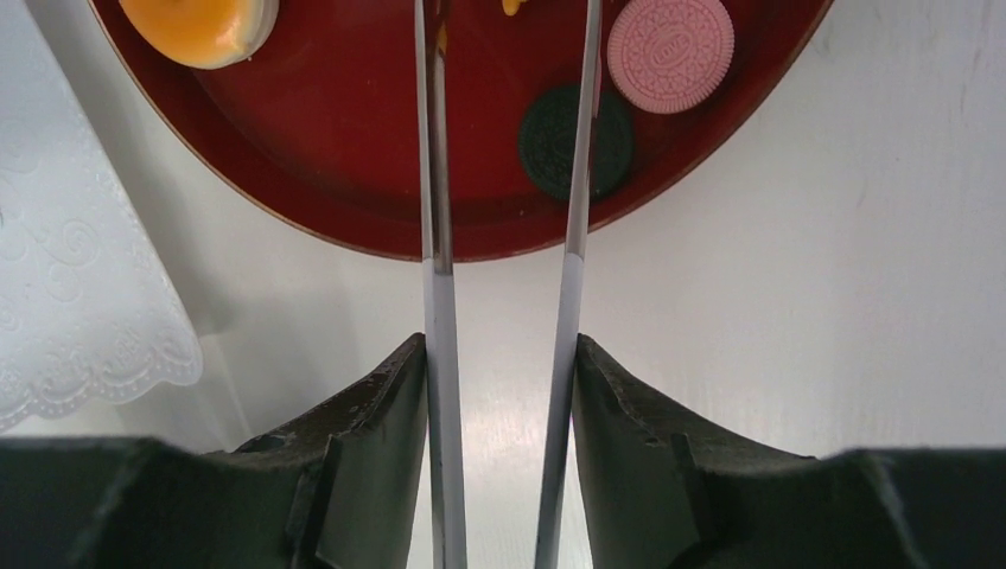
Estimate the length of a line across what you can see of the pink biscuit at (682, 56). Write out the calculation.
Actual size: about 4.3 cm
Edges: (609, 56), (731, 56)
Apparent size = 731 - 609 = 122 px
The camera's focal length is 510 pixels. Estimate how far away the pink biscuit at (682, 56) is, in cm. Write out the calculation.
Distance from the camera = focal length * actual size / apparent size = 510 * 4.3 / 122 = 18.0 cm
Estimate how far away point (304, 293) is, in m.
0.265
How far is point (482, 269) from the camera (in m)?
0.240
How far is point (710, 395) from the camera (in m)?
0.236
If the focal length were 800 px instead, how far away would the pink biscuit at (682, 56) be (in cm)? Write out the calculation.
Distance from the camera = focal length * actual size / apparent size = 800 * 4.3 / 122 = 28.2 cm
